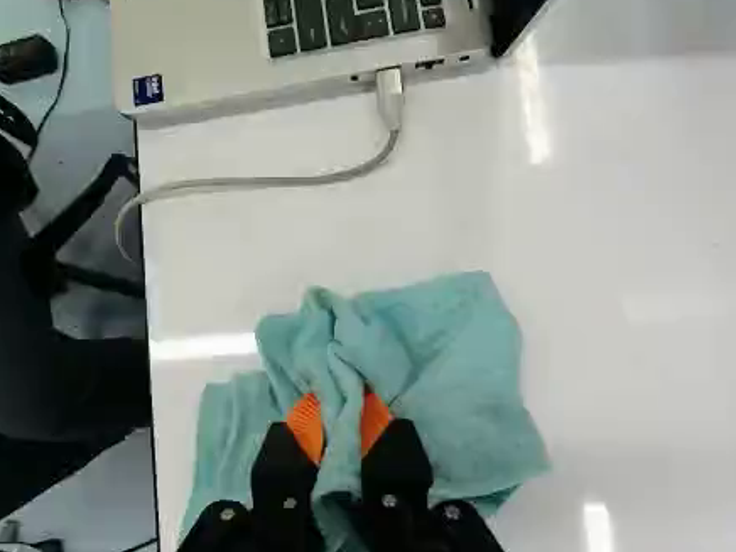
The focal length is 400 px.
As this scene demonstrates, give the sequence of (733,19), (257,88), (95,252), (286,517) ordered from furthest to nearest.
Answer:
(95,252) > (733,19) > (257,88) > (286,517)

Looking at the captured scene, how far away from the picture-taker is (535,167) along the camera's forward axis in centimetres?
25.0

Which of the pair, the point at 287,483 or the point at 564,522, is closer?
the point at 287,483

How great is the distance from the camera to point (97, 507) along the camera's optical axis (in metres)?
0.888

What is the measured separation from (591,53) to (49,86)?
1.457 m

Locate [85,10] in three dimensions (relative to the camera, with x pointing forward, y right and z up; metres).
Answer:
(1.244, -0.835, 0.775)

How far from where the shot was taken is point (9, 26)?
1.242 meters

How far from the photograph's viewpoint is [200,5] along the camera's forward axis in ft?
0.866

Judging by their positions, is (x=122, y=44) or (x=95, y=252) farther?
(x=95, y=252)

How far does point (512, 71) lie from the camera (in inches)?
10.49

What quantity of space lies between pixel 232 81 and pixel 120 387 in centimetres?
45.2

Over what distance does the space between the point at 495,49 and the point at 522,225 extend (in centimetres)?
10.5

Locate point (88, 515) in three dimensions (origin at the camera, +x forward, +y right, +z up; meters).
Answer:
(0.883, -0.706, -0.601)

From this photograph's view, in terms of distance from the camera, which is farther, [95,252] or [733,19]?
[95,252]

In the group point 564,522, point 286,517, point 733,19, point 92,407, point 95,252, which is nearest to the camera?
point 286,517

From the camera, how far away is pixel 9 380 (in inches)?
15.82

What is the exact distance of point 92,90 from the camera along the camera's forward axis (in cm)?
117.9

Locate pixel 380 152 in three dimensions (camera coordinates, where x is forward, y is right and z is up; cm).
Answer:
(24.7, 0.6, 6.9)

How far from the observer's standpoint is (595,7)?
277 millimetres

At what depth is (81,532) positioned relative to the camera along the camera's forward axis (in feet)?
2.862

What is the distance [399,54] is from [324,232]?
0.356ft

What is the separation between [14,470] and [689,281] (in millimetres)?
847

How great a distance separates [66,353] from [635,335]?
0.566 m
